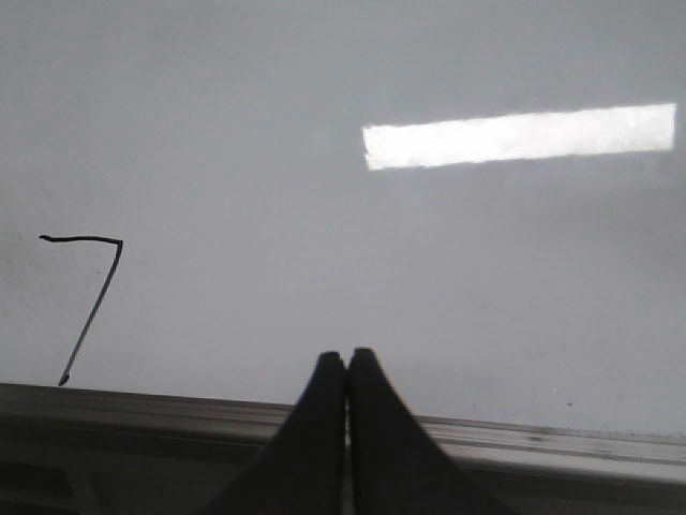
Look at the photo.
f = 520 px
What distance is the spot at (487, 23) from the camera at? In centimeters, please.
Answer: The camera is 31.9 cm from the spot at (487, 23).
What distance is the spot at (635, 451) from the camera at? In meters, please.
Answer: It's roughly 0.235 m from the lens.
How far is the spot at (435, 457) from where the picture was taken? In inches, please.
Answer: That's 2.9 in.
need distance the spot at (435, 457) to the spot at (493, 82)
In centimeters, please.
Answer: Just about 27.4 cm.
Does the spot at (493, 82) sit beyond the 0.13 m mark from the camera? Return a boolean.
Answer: true
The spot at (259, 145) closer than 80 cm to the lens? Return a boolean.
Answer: true
